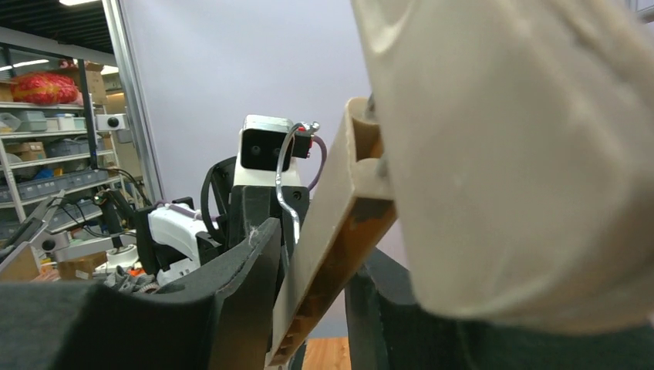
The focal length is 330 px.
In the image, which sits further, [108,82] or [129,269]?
[108,82]

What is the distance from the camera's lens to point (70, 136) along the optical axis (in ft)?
13.687

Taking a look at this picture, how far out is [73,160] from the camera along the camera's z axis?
13.813 feet

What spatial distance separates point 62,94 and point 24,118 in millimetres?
486

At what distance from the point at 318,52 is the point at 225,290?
69.1 centimetres

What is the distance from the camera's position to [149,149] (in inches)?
30.79

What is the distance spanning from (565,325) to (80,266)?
394.4 centimetres

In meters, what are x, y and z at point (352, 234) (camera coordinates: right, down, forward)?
(0.006, 0.011, 0.071)

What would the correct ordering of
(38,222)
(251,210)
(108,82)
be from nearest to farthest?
(251,210) → (38,222) → (108,82)

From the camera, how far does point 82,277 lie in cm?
312.7

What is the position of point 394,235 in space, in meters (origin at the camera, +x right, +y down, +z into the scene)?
(0.164, 0.122, 0.772)

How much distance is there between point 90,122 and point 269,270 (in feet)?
2.379

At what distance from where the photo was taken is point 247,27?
0.703 meters

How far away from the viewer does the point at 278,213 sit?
0.255 m

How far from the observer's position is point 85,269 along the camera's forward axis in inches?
122.66

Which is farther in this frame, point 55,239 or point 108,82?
point 108,82

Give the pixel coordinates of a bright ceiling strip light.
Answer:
[72,2]

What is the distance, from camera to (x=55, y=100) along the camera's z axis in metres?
3.918
